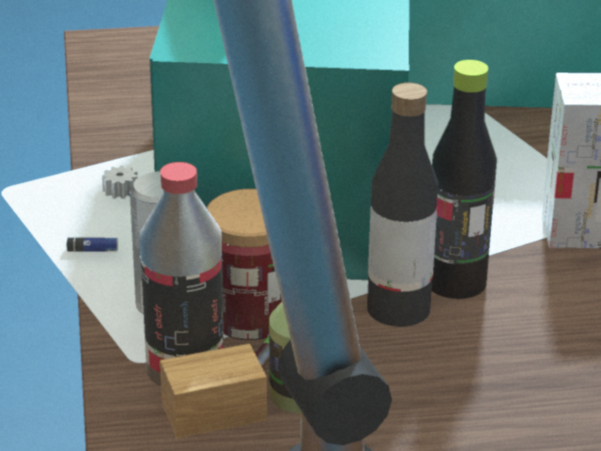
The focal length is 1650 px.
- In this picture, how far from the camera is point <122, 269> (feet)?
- ~5.3 feet
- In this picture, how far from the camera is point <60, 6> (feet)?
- ~13.3 feet
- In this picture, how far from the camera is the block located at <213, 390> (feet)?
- ~4.5 feet
